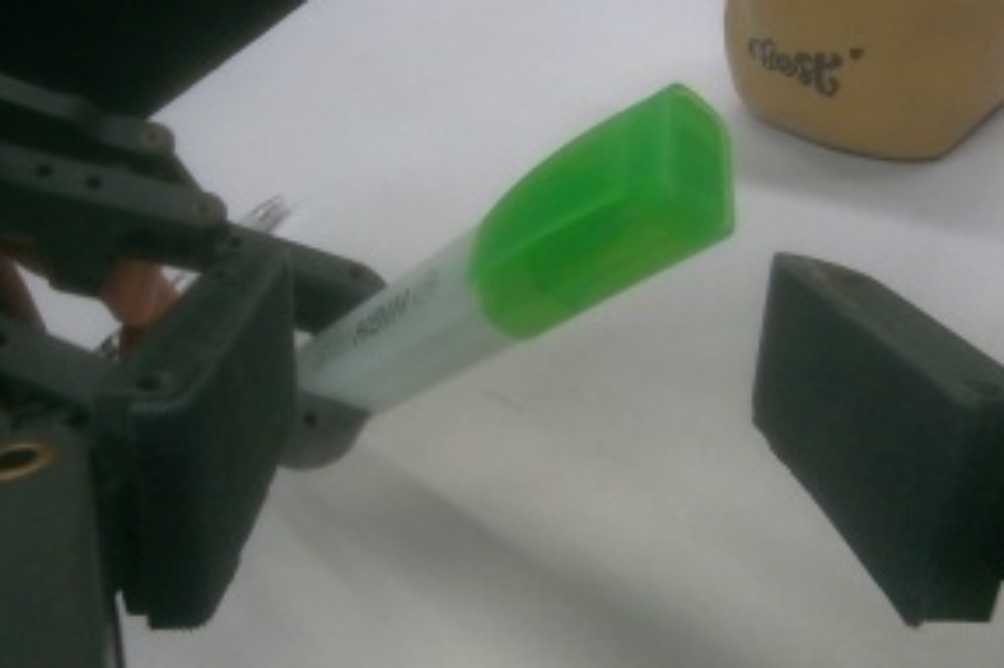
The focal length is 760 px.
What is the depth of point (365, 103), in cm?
37.8
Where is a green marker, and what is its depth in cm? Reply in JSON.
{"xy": [620, 204], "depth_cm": 9.9}
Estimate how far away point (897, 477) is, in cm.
7.6
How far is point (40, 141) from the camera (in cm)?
16.7
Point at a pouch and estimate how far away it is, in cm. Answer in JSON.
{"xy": [886, 5], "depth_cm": 18.6}
